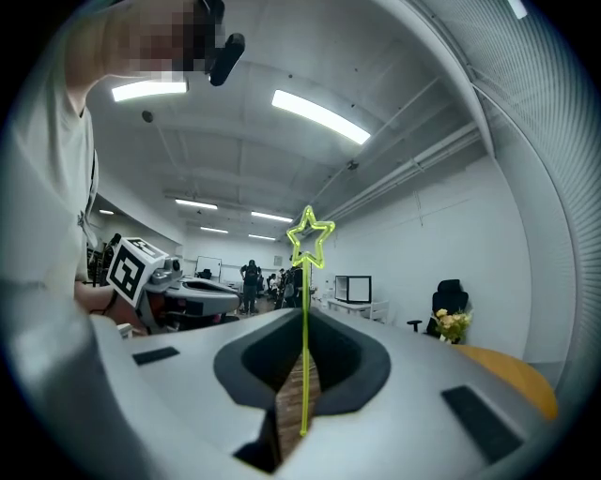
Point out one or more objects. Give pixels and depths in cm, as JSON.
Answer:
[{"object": "star", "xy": [307, 241], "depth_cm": 602.3}]

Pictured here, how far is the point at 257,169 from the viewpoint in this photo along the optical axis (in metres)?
3.38

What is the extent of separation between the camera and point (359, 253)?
3.23 meters

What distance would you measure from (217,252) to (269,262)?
2598mm

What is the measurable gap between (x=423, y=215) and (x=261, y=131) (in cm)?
326.0

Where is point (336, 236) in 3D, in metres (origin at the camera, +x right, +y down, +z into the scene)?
(1.004, -0.056, 4.246)

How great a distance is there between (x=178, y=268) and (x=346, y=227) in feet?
12.94

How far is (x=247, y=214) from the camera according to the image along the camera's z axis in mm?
5443

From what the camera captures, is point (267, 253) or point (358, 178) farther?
point (267, 253)

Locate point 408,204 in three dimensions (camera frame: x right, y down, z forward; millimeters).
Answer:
(1878, -609, 2185)

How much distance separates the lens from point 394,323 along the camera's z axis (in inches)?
79.48

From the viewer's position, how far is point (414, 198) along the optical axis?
2.07 m

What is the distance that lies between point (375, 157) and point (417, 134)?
87.3 cm

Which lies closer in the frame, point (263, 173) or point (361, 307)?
point (361, 307)

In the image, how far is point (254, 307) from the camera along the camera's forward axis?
3.87m

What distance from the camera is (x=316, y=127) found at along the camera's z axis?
7.189 ft

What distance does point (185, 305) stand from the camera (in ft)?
0.50

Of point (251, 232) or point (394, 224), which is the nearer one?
point (394, 224)
